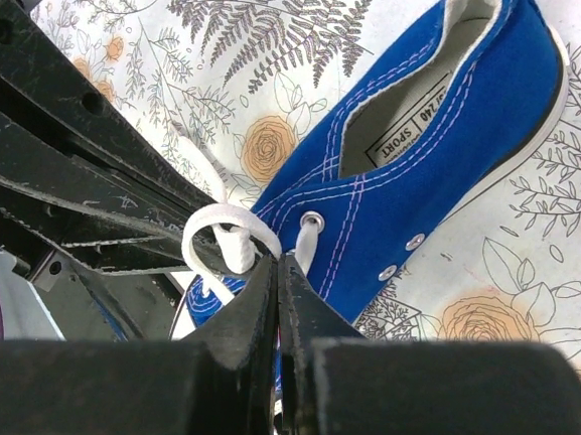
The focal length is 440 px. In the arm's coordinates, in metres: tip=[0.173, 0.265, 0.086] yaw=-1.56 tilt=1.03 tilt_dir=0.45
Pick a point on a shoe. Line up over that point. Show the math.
Shoe: at (447, 115)
Where the gripper would land: (314, 258)
Gap right in the picture ≈ 0.053 m
Gap up in the picture ≈ 0.046 m
Picture right, in the arm's axes = (cos(yaw), sin(yaw)) = (cos(-1.56), sin(-1.56)) = (0.011, -1.000)
Picture up, in the arm's axes = (-sin(yaw), cos(yaw)) = (1.000, 0.011)
Move = gap right * picture right + gap up * picture up = 0.053 * (0.011, -1.000) + 0.046 * (1.000, 0.011) = (0.047, -0.052) m
Goal = tip + move = (0.173, 0.265) + (0.047, -0.052) = (0.220, 0.213) m
Distance to move = sqrt(0.047^2 + (-0.052)^2) = 0.070 m
Lined up before the move (within 0.02 m)? 0.070 >= 0.02, so no
